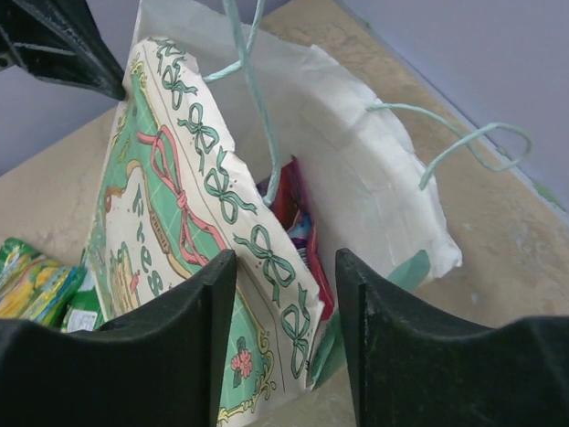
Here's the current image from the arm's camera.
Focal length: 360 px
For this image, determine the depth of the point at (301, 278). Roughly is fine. 131mm
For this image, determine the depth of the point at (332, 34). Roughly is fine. 522mm
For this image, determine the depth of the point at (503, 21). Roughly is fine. 303mm
